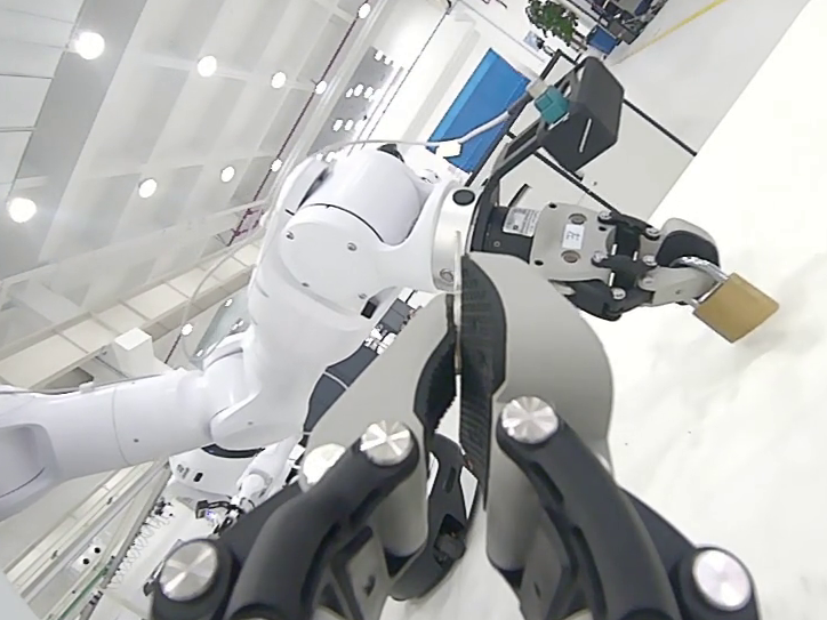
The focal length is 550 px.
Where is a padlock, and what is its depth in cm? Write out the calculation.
Position in the image: (732, 308)
Endpoints: (700, 320), (735, 274)
Apparent size = √((735 - 700)² + (320 - 274)²) = 58 px
Physical size ≈ 3.6 cm
Distance from the camera = focal length × physical size / apparent size = 550 × 3.6 / 58 = 34.1 cm
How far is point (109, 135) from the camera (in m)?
4.16
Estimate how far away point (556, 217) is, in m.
0.36
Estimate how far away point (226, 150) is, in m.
5.71
